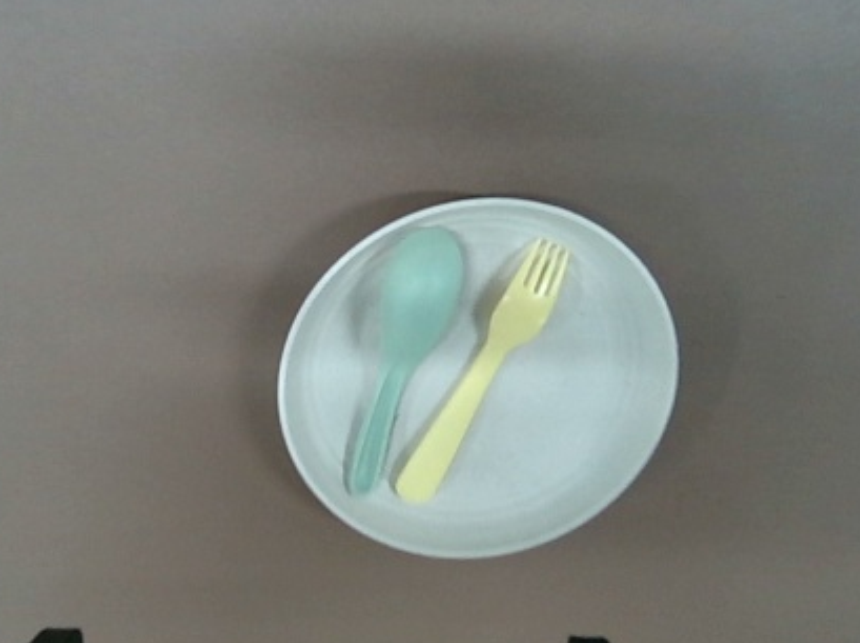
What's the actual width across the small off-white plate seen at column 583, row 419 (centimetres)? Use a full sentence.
From the image, the width of the small off-white plate seen at column 583, row 419 is estimated at 20.0 cm.
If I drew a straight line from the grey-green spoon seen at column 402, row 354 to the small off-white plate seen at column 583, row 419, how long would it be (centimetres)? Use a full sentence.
Going straight from the grey-green spoon seen at column 402, row 354 to the small off-white plate seen at column 583, row 419 covers 11.1 cm.
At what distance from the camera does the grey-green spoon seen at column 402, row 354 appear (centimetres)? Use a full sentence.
The grey-green spoon seen at column 402, row 354 has a depth from the camera of 40.5 cm.
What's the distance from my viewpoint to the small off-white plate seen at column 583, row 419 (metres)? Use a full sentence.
The z-distance from the camera to the small off-white plate seen at column 583, row 419 is 0.442 m.
